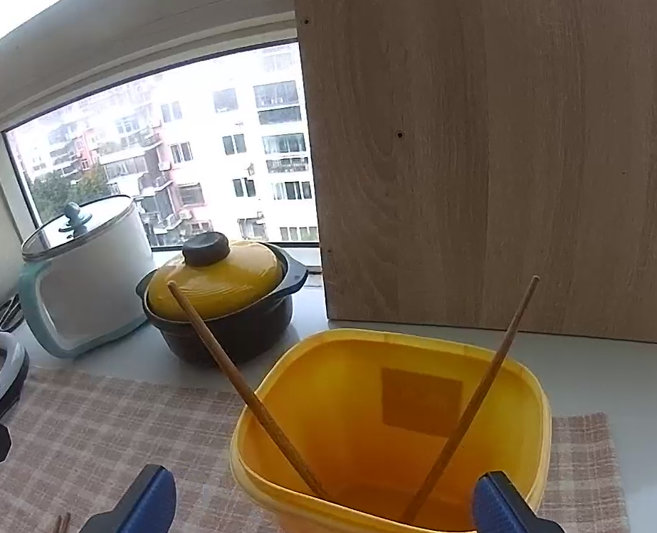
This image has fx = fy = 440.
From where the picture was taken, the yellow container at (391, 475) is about 28.6 cm away.
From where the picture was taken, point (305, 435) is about 25.2 cm away.
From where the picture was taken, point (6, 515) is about 28.6 cm away.
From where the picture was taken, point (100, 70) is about 48.5 cm away.
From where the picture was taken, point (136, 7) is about 42.7 cm away.
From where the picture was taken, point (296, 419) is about 24.2 cm away.
